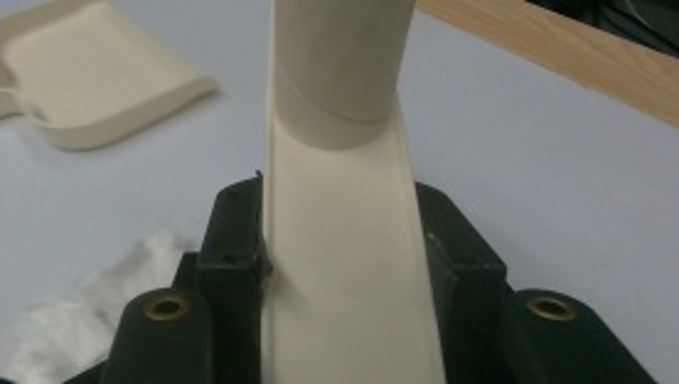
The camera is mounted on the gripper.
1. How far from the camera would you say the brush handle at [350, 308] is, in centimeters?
8.0 cm
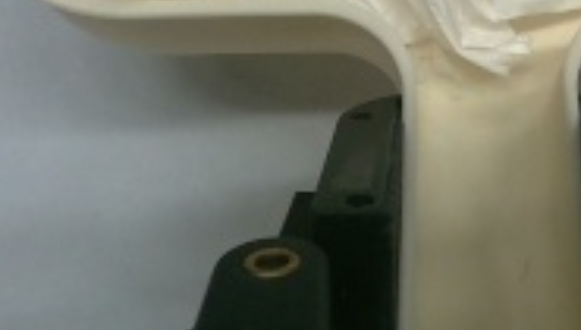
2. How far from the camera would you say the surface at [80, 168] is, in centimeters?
17.0 cm
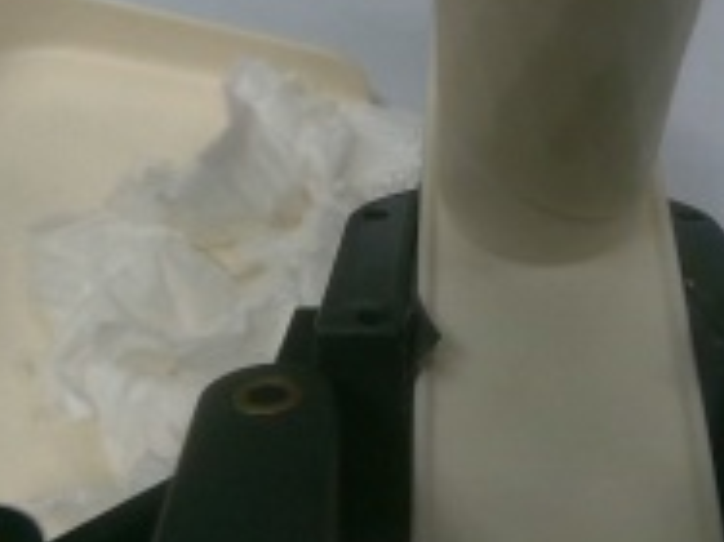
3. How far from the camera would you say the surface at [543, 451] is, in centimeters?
7.5 cm
